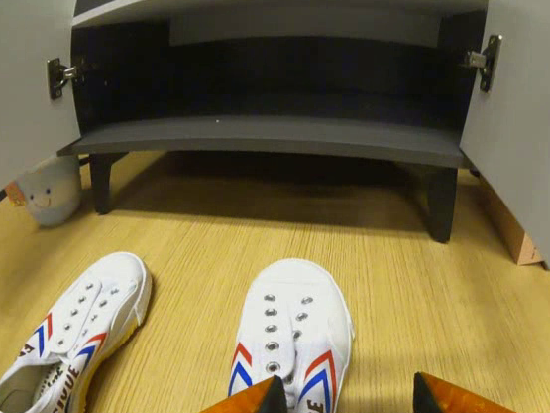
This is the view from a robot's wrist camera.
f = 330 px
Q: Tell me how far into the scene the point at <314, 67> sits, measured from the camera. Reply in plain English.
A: From the lens, the point at <314, 67> is about 52.5 cm away.
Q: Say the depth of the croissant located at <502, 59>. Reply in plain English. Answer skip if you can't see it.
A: skip
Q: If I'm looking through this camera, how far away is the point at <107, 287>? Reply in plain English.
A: In this image, the depth of the point at <107, 287> is roughly 24.7 cm.
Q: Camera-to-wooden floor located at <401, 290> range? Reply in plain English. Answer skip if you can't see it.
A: Measured from the camera, the wooden floor located at <401, 290> is 27.2 cm away.
